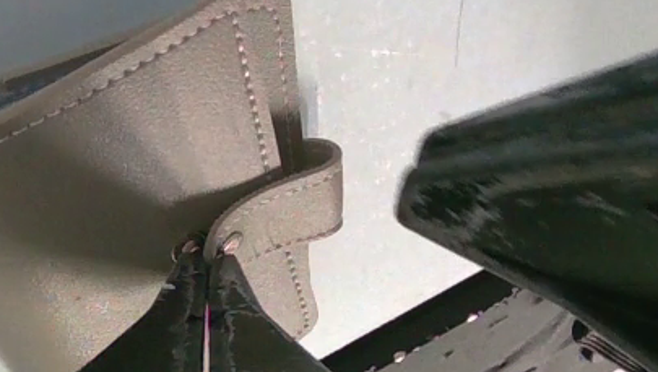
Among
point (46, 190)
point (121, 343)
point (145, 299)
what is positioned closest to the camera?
point (121, 343)

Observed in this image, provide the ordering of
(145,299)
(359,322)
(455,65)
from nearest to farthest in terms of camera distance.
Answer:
(145,299), (455,65), (359,322)

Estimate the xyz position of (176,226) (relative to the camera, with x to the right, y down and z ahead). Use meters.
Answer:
(-0.032, 0.008, 0.142)

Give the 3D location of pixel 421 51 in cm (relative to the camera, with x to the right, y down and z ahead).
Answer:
(2.2, -3.3, 17.5)

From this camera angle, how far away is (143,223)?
136 mm

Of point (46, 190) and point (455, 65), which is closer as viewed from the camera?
point (46, 190)

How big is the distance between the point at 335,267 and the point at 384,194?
0.026 m

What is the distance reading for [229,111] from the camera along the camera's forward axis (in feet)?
0.448

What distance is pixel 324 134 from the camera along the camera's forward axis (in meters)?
0.172

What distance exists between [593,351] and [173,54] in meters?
0.288

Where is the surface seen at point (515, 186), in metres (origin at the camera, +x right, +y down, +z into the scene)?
(0.024, 0.000, 0.096)

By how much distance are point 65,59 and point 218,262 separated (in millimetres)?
49

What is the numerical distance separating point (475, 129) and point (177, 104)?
5.4 cm

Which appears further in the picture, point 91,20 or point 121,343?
point 91,20

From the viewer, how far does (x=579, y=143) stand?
0.295ft

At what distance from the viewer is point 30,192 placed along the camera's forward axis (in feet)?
0.383

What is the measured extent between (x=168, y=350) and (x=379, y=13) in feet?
0.320

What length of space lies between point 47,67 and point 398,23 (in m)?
0.082

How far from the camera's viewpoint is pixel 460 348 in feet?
0.912

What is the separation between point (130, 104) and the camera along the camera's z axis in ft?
0.399

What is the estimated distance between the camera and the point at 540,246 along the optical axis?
102 mm

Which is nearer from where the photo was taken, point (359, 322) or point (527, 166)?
point (527, 166)

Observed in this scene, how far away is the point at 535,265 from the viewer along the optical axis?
10.6cm
